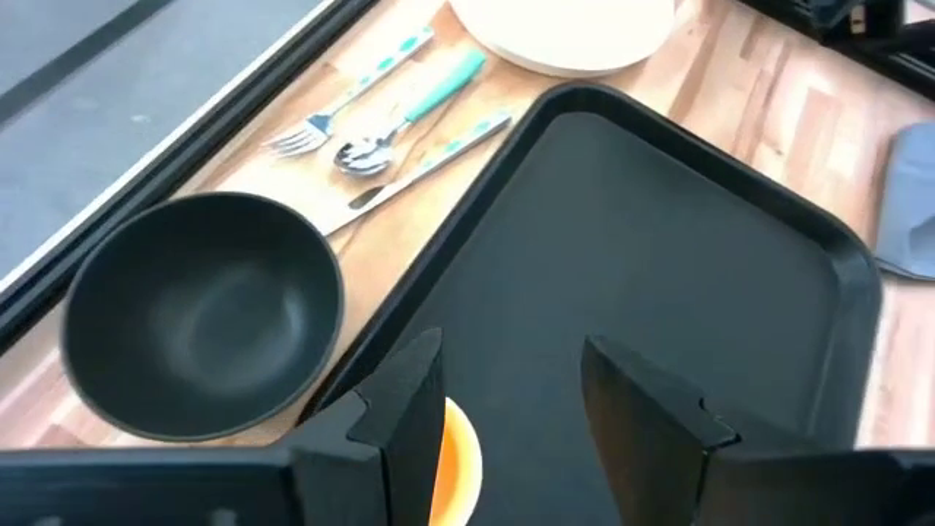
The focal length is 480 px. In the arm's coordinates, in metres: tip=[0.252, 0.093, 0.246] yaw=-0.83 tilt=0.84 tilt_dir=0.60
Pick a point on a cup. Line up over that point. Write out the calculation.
Cup: at (456, 459)
Where the gripper would land: (430, 463)
Error right in the picture ~ 0.010 m
Error up in the picture ~ -0.005 m
Picture right, in the arm's axes = (cos(yaw), sin(yaw)) = (cos(-0.83), sin(-0.83)) = (0.675, -0.738)
Picture up, in the arm's axes = (-sin(yaw), cos(yaw)) = (0.738, 0.675)
Move = error right * picture right + error up * picture up = 0.010 * (0.675, -0.738) + (-0.005) * (0.738, 0.675) = (0.003, -0.011) m
New position = tip + move = (0.252, 0.093) + (0.003, -0.011) = (0.255, 0.082) m
Length of the move = sqrt(0.003**2 + (-0.011)**2) = 0.011 m
Lined up already (within 0.02 m)? 0.011 < 0.02, so yes
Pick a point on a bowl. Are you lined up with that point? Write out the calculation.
Bowl: at (205, 335)
Where the gripper would land: (430, 463)
Error right in the picture ~ -0.169 m
Error up in the picture ~ 0.081 m
Picture right, in the arm's axes = (cos(yaw), sin(yaw)) = (cos(-0.83), sin(-0.83)) = (0.675, -0.738)
Picture up, in the arm's axes = (-sin(yaw), cos(yaw)) = (0.738, 0.675)
Move = error right * picture right + error up * picture up = -0.169 * (0.675, -0.738) + 0.081 * (0.738, 0.675) = (-0.054, 0.179) m
New position = tip + move = (0.252, 0.093) + (-0.054, 0.179) = (0.198, 0.272) m
Length of the move = sqrt((-0.054)**2 + 0.179**2) = 0.187 m
Lined up (within 0.02 m)? 0.187 >= 0.02, so no
